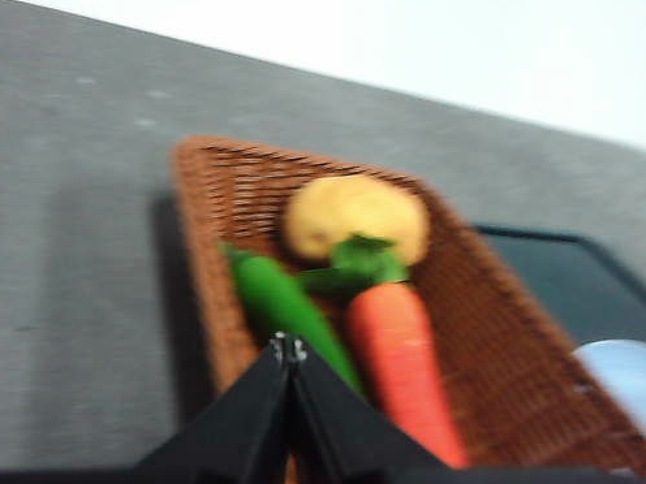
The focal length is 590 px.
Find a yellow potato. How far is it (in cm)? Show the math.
Position in the image: (334, 208)
Edges: (284, 215), (429, 221)
Size in pixels = √((429 - 284)² + (221 - 215)²) = 145 px
Actual size ≈ 9.3 cm
Distance = focal length · actual size / size in pixels = 590 · 9.3 / 145 = 37.8 cm
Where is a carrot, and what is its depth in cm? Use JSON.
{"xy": [388, 323], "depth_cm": 29.9}
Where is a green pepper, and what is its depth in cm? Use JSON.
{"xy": [275, 301], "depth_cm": 29.3}
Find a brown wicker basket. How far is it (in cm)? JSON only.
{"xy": [530, 407], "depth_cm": 30.0}
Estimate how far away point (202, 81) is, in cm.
63.6
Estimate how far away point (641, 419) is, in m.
0.387
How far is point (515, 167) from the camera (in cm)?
75.4
